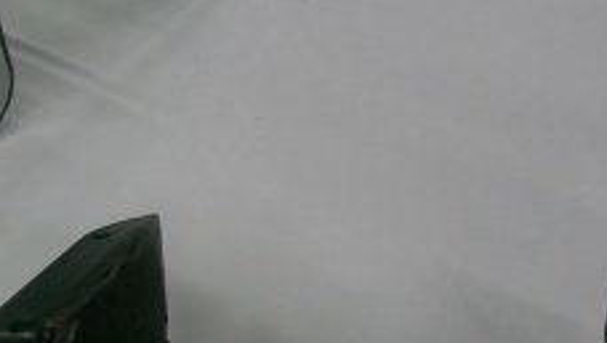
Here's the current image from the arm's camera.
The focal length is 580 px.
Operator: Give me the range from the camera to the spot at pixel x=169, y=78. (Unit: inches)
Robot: About 7.4 in.
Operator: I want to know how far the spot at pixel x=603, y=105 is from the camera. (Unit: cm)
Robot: About 21.2 cm.
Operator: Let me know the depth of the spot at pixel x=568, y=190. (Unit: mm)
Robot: About 177 mm.
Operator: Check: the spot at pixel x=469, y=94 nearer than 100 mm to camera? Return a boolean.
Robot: False
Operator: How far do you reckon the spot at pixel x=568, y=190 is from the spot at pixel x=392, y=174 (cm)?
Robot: About 5.7 cm.
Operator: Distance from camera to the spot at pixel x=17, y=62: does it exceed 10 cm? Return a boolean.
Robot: True
